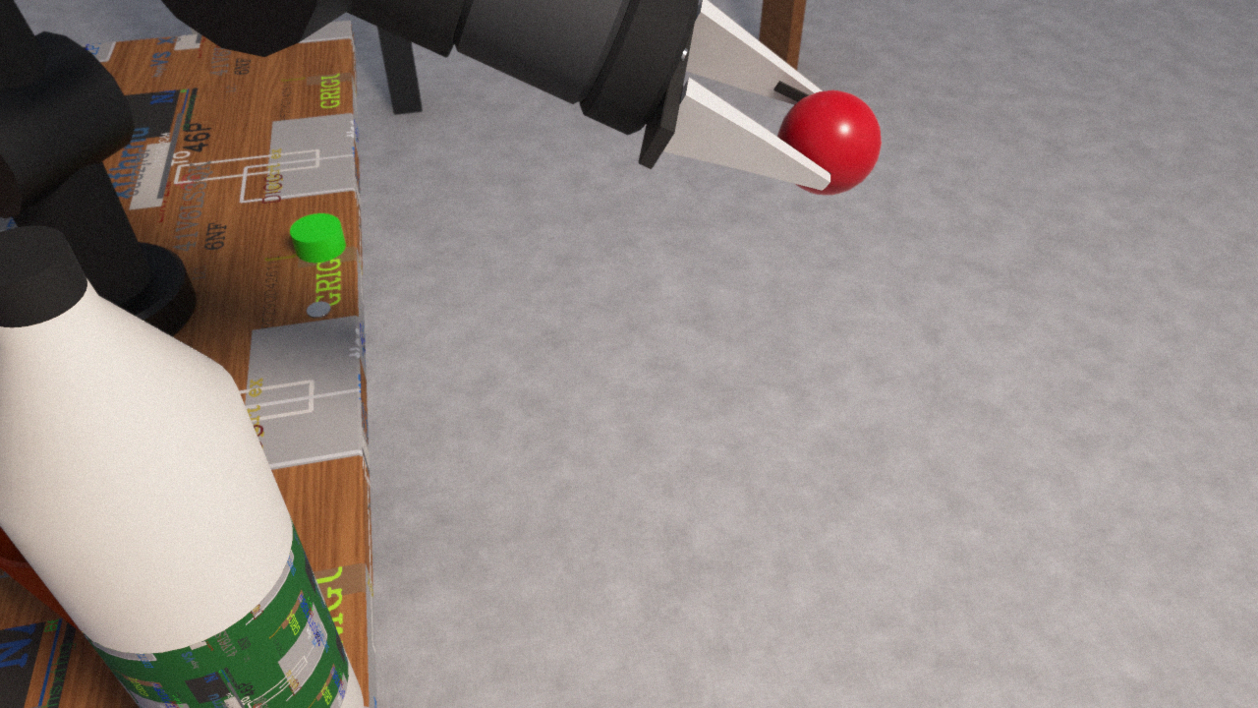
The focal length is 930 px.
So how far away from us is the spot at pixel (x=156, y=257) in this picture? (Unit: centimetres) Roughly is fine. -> 73cm
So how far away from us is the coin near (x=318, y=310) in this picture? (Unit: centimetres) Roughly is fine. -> 73cm
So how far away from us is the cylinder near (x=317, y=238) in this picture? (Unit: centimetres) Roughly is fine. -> 77cm
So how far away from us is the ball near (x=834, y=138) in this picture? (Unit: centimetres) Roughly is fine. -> 37cm
